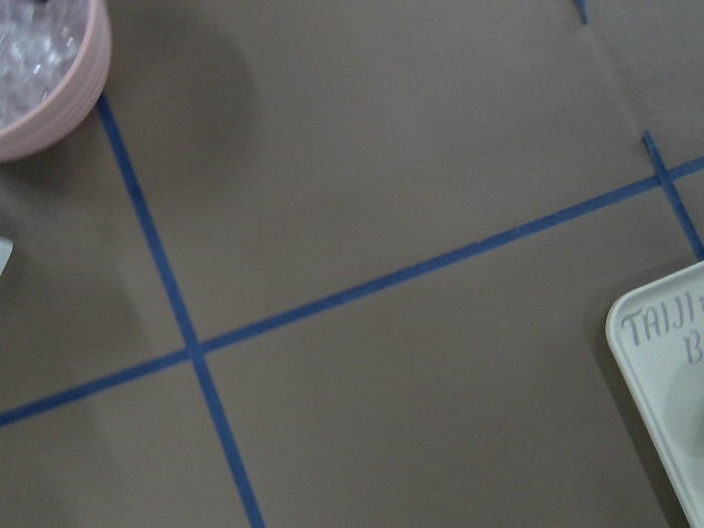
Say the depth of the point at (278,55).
Roughly 41.6 cm.
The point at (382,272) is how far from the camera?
Its depth is about 40.0 cm.
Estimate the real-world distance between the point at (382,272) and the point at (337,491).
Approximately 16.7 cm.
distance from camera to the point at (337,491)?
Maybe 37.9 cm.
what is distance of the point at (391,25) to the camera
Roughly 42.4 cm.
